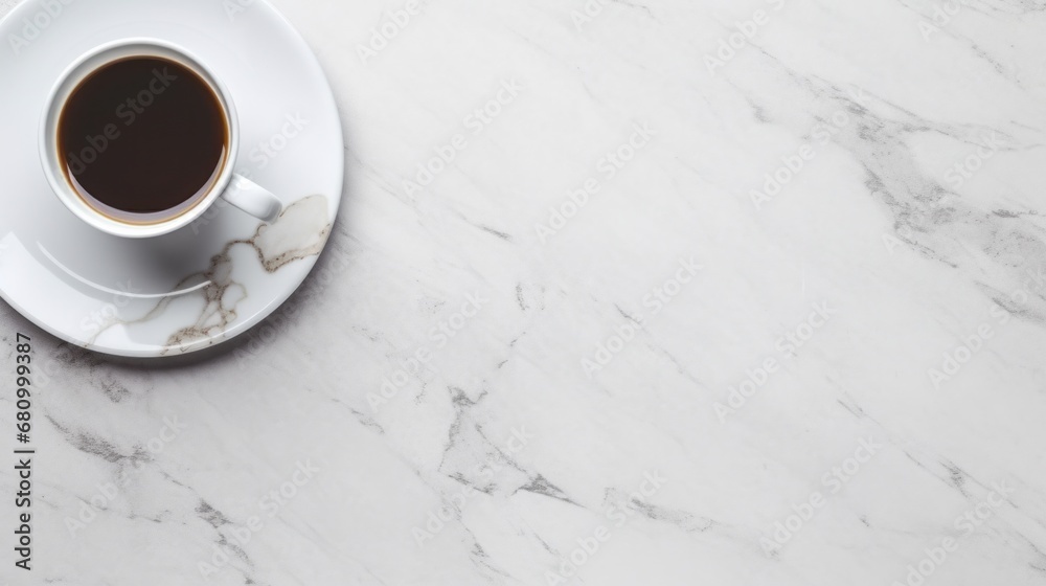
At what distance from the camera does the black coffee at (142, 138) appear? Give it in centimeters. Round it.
41
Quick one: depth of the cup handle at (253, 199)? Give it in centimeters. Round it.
38
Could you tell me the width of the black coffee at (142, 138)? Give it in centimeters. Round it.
7
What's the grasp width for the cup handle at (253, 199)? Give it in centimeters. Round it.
1
